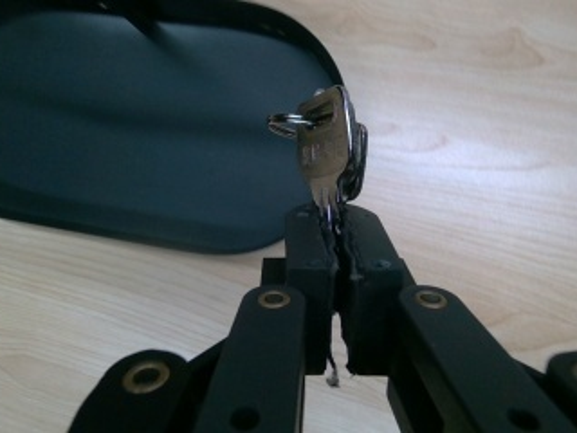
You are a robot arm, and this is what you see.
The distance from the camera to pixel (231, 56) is 26 cm.
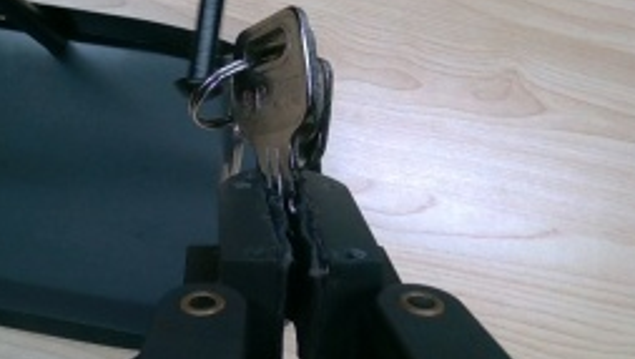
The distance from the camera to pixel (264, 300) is 8 cm.
